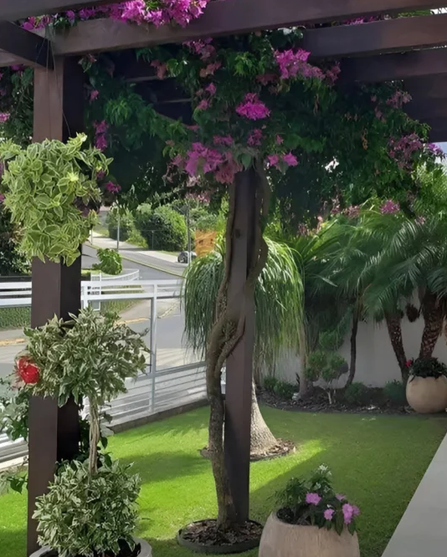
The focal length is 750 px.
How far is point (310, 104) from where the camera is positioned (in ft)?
11.6

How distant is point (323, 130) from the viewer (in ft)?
12.8

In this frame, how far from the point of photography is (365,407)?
9666mm

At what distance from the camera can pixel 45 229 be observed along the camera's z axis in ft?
8.67

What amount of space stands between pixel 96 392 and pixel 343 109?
207 centimetres

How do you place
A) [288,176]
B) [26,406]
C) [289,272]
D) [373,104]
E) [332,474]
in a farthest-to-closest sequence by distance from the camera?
[289,272]
[332,474]
[288,176]
[373,104]
[26,406]

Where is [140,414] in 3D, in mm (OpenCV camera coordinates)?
(-961, 1576, 8750)

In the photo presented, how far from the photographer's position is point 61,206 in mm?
2660

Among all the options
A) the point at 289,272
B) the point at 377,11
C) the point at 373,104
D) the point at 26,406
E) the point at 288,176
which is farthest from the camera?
the point at 289,272

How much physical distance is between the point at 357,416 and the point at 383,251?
2.10m

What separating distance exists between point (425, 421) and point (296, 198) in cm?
465

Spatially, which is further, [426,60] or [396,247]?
[396,247]

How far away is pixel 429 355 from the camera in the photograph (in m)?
9.53

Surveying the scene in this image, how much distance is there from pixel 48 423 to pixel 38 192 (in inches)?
35.3

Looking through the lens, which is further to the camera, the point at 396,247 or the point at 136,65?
the point at 396,247

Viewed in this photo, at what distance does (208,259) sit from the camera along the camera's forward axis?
8.16m

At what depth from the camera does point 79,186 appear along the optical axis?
2.68m

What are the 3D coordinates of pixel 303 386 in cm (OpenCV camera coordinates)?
(109, 148, 1019)

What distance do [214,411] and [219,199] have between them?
1.40 metres

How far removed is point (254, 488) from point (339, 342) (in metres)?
4.49

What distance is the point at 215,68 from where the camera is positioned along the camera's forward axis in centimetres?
311

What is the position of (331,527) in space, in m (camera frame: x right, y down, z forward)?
(0.49, 1.14, 3.42)
